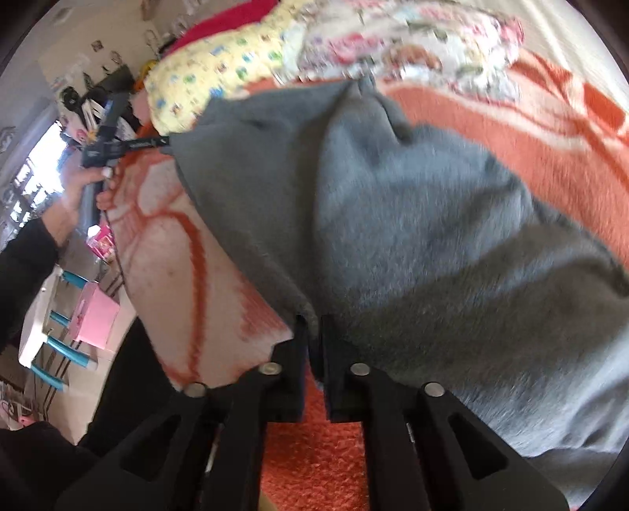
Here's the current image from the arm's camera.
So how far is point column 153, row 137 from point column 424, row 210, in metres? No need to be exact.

0.37 m

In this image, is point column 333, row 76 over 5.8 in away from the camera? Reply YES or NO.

YES

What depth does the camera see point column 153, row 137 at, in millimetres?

273 mm

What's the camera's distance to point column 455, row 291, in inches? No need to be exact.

4 in

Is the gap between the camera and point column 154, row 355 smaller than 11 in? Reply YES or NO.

YES

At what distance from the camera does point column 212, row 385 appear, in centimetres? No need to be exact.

15 cm

